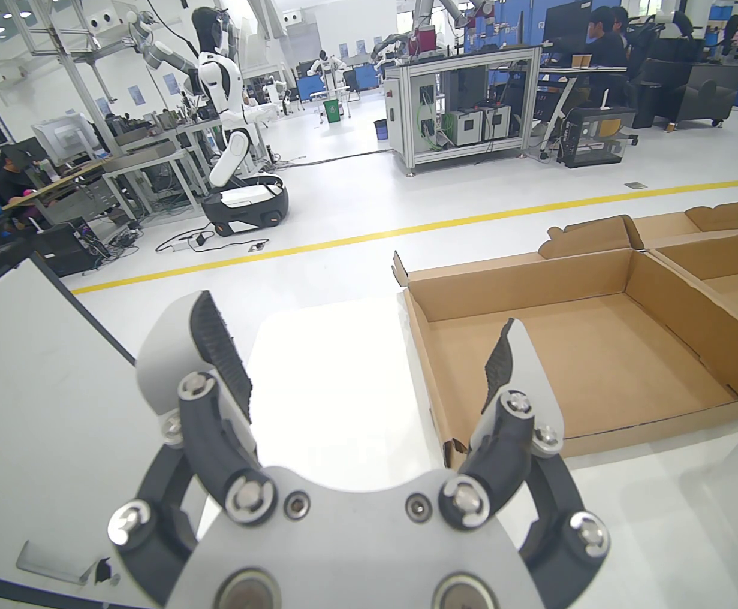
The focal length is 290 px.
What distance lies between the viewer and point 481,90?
2906 mm

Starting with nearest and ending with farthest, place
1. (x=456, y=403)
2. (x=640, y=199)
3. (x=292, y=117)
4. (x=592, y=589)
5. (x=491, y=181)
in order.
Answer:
(x=592, y=589)
(x=456, y=403)
(x=640, y=199)
(x=491, y=181)
(x=292, y=117)

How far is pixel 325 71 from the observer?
5428 mm

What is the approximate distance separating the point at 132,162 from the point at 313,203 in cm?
203.8

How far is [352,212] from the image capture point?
7.954 ft

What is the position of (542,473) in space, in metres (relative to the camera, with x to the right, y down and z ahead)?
(0.047, 0.046, 0.076)

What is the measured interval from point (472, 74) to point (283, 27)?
4166 mm

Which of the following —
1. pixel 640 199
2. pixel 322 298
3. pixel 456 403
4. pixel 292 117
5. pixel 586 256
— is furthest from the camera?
pixel 292 117

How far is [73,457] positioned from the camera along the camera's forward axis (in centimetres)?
36.5

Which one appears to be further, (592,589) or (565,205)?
(565,205)

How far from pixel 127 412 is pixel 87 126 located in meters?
4.153

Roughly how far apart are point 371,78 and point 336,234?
534.4 centimetres

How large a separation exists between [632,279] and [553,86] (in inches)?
123.31

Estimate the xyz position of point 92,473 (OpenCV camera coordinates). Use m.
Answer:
(-0.423, 0.259, 0.388)

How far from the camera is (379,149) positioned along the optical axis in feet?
12.112

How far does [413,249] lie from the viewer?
6.145 feet

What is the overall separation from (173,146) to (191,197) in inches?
21.19

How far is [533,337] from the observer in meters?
0.370

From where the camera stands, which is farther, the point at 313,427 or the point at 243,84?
the point at 243,84

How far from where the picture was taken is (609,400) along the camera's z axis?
29.0 centimetres

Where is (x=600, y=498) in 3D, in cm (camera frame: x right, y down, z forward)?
(19.6, 16.4, 23.1)

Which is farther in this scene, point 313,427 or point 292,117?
point 292,117

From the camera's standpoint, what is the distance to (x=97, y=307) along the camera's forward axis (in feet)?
6.243
